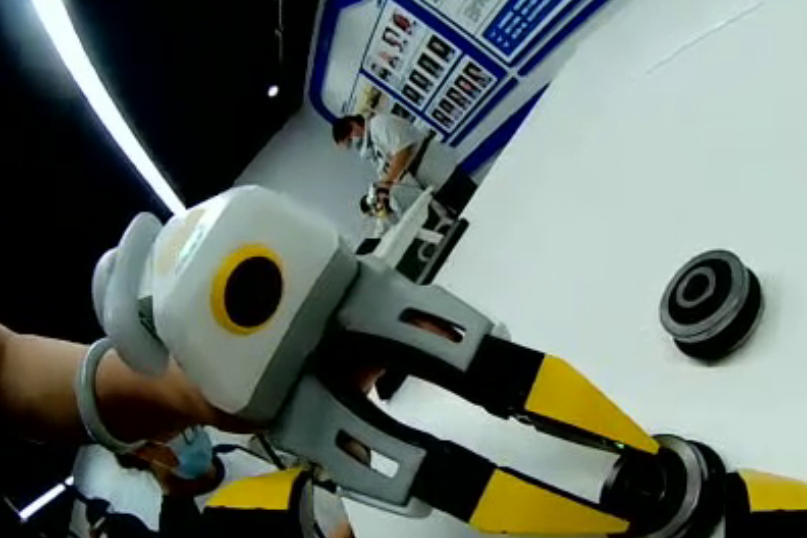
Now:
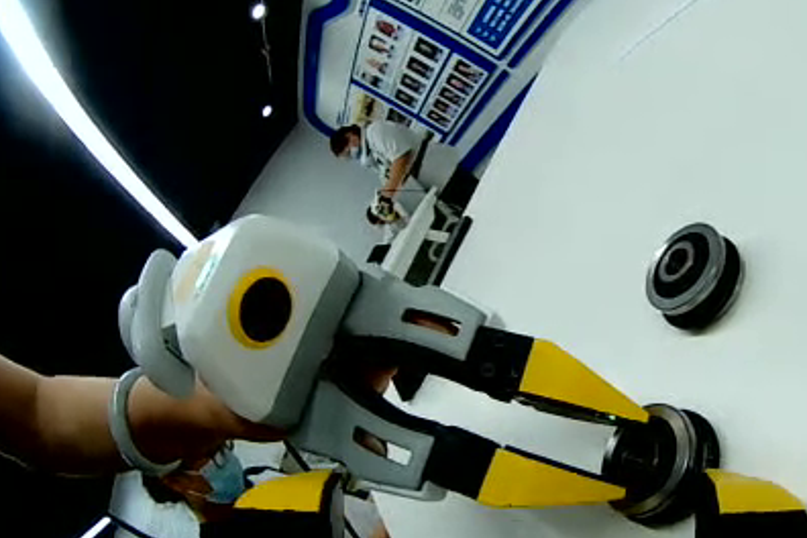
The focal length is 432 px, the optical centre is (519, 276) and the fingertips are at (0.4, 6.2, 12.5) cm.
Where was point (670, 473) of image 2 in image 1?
[678, 508]
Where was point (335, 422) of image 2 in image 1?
[317, 423]
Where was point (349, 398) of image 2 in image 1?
[335, 398]
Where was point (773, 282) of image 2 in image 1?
[792, 316]
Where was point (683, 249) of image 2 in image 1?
[704, 275]
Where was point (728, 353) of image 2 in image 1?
[744, 385]
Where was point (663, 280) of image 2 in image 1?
[680, 305]
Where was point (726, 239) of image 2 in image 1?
[749, 269]
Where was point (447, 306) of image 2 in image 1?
[451, 310]
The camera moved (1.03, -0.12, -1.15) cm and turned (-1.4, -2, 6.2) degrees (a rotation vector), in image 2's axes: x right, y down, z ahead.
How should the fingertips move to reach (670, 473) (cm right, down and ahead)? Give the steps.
Same point in image 1: (678, 508)
Lens distortion: too large to triangulate
Depth by eye ≈ 12.0 cm
Right of the camera ≈ 4.7 cm
Down from the camera ≈ 6.2 cm
Offset = (right, down, depth) - fingertips = (4.7, 6.2, 12.0) - (0.4, 6.2, 12.5) = (4.3, 0.0, -0.5) cm
Would the fingertips close on that exact spot? maybe
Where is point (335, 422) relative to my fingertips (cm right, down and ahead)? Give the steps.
Same point in image 1: (317, 423)
Lens distortion: large, but it mostly cancels out here
Without the rotation = (317, 423) rotated by (1.4, 2, -6.2) degrees = (353, 429)
Parallax in x = 353 - 335 = 18 px
Pixels from centre = 353 - 519 = -166 px
Depth = (focal length × move right - pixels from centre × move ahead) / parallax = (432 × 1.03 - (-166) × (-1.15)) / 18 = (444.96 - 190.9) / 18 = 254.06 / 18 = 14.1 cm
Right of the camera ≈ -6.7 cm
Down from the camera ≈ 5.3 cm
Offset = (right, down, depth) - fingertips = (-6.7, 5.3, 14.1) - (0.4, 6.2, 12.5) = (-7.1, -0.9, 1.6) cm
Would the fingertips close on that exact spot? no
